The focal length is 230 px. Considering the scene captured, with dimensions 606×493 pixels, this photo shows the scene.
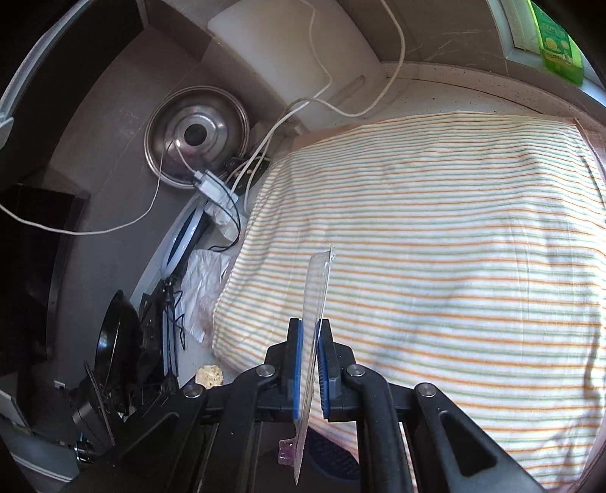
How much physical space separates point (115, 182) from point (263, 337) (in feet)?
2.09

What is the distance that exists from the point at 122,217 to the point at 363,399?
790mm

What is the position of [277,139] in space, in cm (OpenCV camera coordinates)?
(-7.2, -31.7, 53.5)

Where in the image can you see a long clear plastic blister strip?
[316,303]

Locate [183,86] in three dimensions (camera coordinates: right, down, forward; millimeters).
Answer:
(-338, -493, 443)

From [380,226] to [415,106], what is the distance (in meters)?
0.30

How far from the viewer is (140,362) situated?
18.48 inches

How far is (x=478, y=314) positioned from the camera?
0.16 m

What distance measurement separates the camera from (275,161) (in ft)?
1.55

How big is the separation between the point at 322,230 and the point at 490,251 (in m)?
0.21

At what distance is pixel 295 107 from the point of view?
1.314ft

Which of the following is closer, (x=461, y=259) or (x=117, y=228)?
(x=461, y=259)

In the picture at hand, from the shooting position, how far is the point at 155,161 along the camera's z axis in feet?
1.67

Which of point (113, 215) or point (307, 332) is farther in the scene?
point (113, 215)

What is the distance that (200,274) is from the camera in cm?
48.0

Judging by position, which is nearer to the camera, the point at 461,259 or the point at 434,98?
the point at 461,259

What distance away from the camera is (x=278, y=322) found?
0.953ft

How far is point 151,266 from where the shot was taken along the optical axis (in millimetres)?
678
